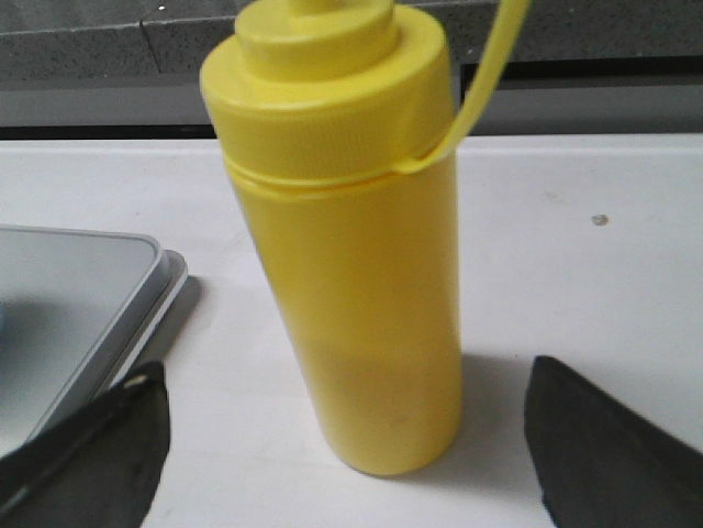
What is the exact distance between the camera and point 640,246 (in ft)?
0.954

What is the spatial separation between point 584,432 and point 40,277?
0.924 ft

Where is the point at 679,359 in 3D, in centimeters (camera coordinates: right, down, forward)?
(14.5, 4.7, 23.9)

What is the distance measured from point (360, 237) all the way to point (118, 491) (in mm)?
74

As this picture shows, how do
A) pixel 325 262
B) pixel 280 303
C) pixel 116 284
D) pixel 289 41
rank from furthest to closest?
pixel 116 284
pixel 280 303
pixel 325 262
pixel 289 41

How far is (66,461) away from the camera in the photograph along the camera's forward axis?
0.247ft

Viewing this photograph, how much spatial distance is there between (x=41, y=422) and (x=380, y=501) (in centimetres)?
14.0

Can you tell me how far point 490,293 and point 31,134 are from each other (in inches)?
17.49

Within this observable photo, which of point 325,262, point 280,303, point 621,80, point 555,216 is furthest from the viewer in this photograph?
point 621,80

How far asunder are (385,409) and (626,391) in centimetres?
11.4

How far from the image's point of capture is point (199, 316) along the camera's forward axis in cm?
30.0

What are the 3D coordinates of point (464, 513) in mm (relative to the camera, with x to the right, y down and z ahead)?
(44, 98, 205)

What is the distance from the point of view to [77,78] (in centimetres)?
42.6

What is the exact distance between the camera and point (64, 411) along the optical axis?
229 millimetres

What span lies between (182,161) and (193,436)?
24.2cm

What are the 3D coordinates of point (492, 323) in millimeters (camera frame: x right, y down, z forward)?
(71, 36, 268)

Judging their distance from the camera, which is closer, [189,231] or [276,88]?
[276,88]

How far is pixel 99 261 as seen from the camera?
29.0 cm

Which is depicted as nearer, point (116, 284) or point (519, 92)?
point (116, 284)

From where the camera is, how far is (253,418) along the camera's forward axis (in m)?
0.248

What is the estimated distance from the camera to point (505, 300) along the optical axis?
27.7cm

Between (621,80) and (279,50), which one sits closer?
(279,50)

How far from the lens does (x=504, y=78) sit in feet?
1.223
